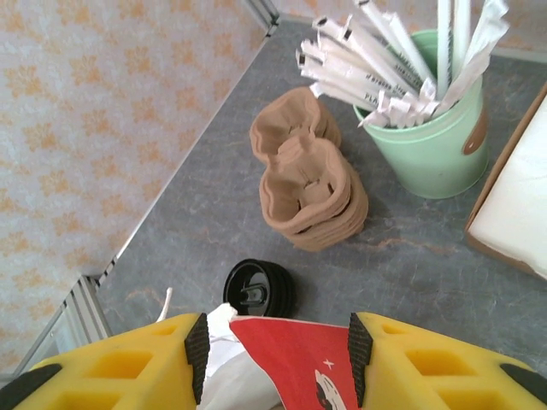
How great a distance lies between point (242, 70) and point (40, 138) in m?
0.437

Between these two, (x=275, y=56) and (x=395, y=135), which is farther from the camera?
(x=275, y=56)

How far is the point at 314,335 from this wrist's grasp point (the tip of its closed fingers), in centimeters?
15.1

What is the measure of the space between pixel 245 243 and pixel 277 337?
1.131ft

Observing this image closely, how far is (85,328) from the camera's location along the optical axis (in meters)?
0.681

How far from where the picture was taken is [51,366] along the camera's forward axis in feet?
0.208

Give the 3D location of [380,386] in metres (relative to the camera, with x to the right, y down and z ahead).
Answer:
(0.021, 0.038, 0.068)

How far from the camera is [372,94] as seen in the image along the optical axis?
0.309 meters

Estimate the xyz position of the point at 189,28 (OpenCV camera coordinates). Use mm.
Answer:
(-175, -347, 663)

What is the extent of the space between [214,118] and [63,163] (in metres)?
0.302

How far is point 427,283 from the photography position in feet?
1.208

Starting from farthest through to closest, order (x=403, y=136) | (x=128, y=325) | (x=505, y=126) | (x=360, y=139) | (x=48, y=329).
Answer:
1. (x=48, y=329)
2. (x=128, y=325)
3. (x=360, y=139)
4. (x=505, y=126)
5. (x=403, y=136)

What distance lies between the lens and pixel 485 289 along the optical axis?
33.7 cm

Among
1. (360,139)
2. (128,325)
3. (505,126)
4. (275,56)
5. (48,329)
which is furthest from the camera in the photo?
(48,329)

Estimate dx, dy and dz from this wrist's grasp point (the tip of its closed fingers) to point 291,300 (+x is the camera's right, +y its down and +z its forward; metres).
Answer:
(0.018, 0.091, 0.335)

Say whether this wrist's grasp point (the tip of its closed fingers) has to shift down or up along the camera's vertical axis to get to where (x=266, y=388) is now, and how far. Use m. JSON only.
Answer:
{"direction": "down", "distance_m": 0.144}

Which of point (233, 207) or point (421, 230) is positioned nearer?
point (421, 230)

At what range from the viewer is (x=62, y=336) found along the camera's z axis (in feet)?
2.351

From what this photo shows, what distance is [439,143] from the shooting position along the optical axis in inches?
11.55

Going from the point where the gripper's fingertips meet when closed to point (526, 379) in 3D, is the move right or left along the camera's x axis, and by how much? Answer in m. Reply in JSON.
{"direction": "right", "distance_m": 0.043}

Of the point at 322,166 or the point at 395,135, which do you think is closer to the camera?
the point at 395,135

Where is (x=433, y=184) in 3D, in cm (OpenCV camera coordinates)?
(17.1, -1.9, 36.3)

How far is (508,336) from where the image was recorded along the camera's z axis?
0.314 meters

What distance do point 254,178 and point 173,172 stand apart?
30.1cm

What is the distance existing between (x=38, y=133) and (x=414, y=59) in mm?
613

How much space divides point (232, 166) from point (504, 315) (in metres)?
0.456

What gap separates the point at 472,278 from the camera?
1.137 ft
